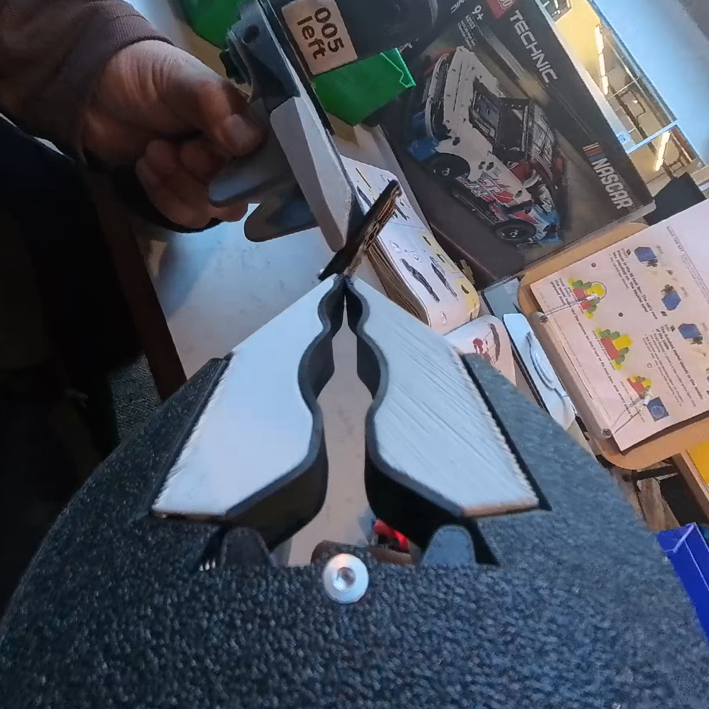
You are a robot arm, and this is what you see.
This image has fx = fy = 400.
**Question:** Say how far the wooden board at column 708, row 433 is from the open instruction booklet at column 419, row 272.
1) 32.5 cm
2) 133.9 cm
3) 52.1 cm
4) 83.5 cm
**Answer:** 3

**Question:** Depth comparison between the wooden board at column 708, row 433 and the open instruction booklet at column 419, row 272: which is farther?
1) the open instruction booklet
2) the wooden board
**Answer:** 2

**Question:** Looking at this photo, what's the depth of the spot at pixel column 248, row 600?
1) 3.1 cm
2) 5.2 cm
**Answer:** 2

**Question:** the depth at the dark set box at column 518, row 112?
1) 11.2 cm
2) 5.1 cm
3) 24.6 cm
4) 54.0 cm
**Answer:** 4

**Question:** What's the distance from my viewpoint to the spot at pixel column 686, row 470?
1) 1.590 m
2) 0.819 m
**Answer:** 1

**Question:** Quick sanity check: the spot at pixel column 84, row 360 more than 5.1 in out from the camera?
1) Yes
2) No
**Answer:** 1

